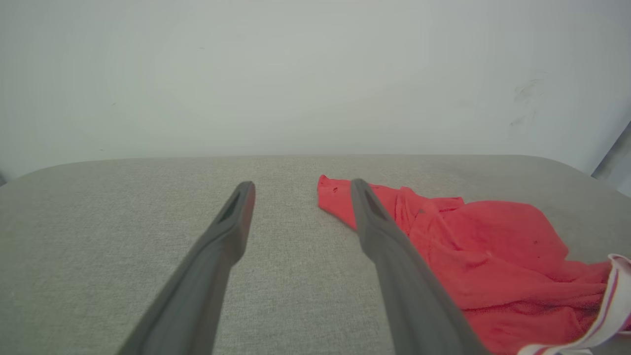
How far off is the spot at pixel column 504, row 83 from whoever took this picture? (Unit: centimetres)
That's 63.2 cm.
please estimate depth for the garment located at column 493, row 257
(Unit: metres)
Its depth is about 0.210 m.
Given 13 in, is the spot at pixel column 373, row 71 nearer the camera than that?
no
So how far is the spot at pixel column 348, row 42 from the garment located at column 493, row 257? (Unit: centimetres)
They're about 48.3 cm apart.
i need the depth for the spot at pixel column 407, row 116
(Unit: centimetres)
Roughly 63.7 cm from the viewpoint.
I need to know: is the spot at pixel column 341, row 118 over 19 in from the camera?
yes
